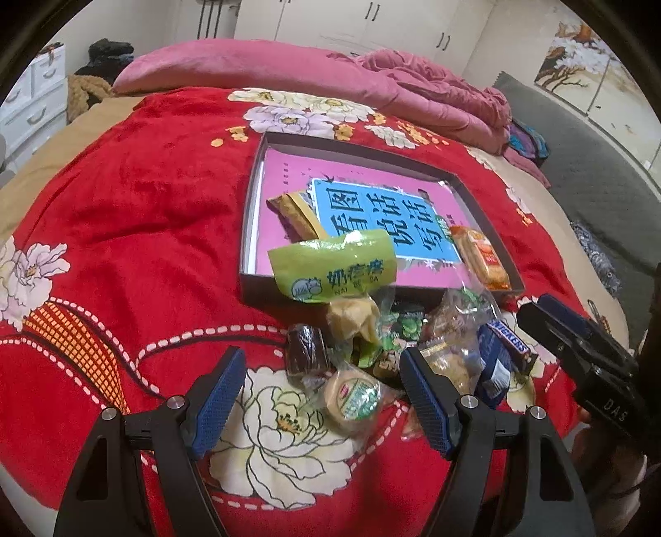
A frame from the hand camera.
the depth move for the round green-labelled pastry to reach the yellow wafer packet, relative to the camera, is farther
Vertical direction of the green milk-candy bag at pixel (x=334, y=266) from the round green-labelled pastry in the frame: up
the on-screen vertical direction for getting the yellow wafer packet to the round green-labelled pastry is down
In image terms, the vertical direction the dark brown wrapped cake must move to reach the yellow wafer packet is up.
